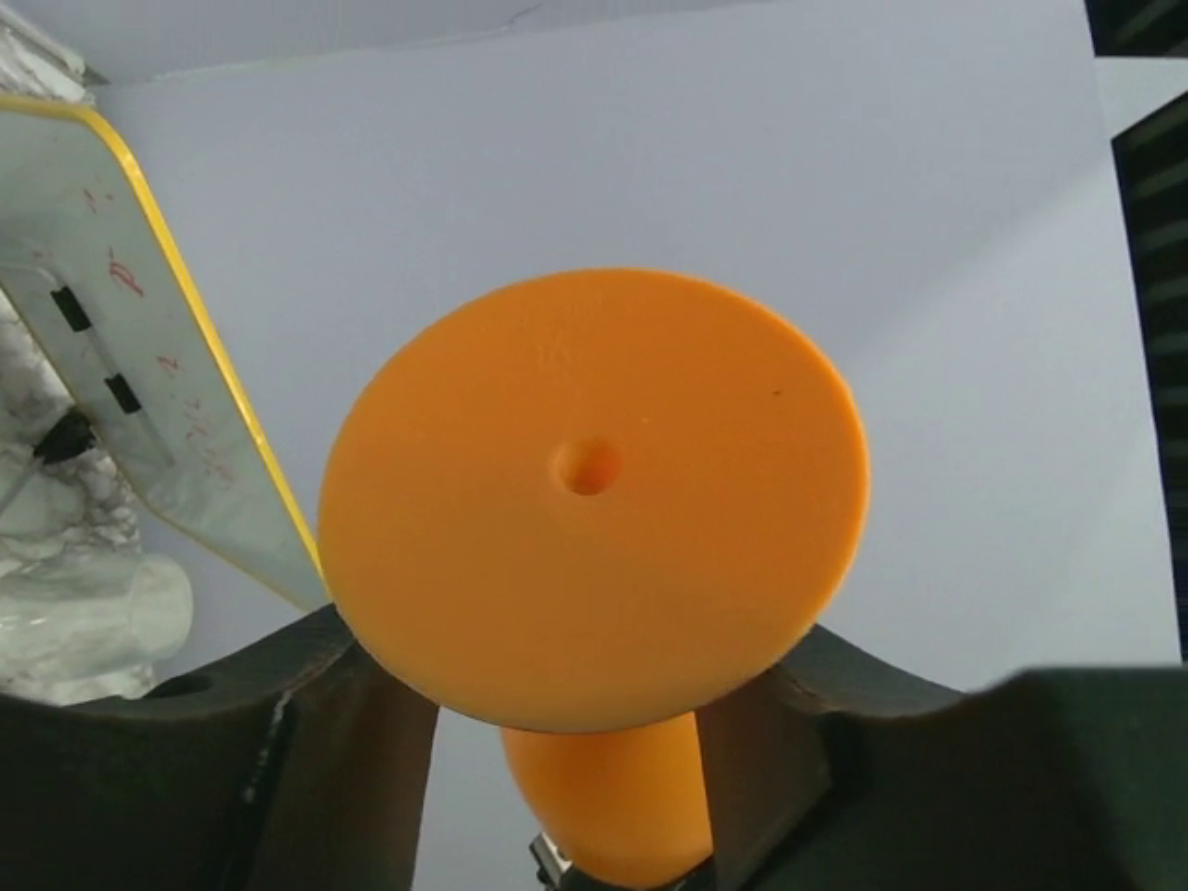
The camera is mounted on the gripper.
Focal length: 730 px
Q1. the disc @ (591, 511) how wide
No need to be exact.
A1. 6 centimetres

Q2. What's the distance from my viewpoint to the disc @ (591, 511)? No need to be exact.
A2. 8 centimetres

